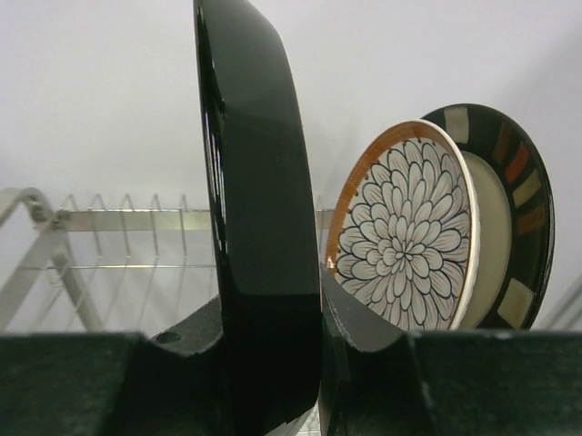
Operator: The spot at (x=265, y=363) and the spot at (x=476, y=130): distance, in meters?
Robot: About 0.236 m
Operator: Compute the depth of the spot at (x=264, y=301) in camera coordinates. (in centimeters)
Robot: About 8.1 cm
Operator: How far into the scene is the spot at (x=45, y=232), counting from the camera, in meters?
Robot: About 0.356 m
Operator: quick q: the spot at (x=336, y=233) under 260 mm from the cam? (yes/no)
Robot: No
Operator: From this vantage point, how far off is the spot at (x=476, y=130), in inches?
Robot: About 9.8 in
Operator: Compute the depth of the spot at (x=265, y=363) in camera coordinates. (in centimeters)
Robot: About 8.1 cm
